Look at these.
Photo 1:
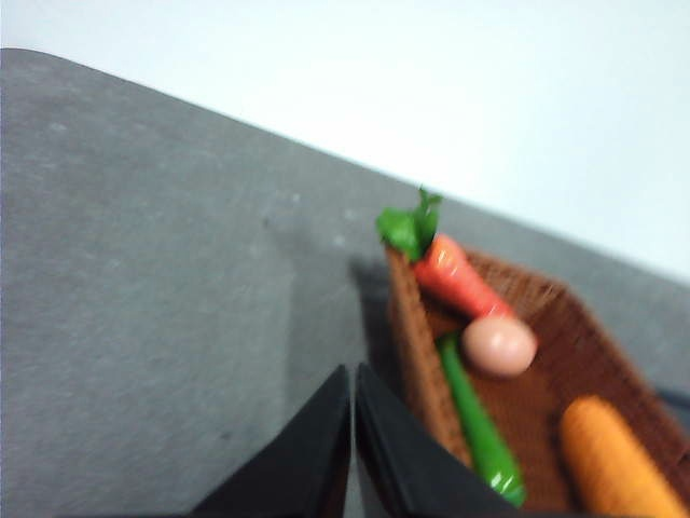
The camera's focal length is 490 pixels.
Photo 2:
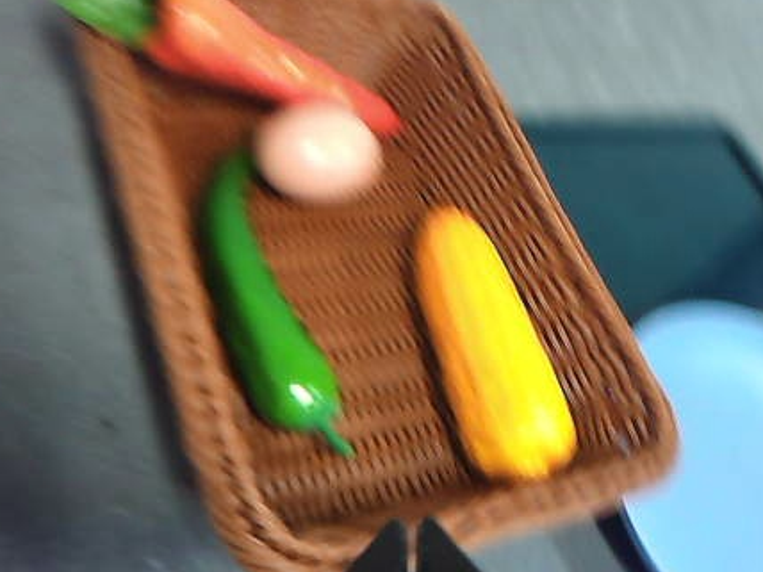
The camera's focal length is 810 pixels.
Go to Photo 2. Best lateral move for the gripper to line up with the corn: right.
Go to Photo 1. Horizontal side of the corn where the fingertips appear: left
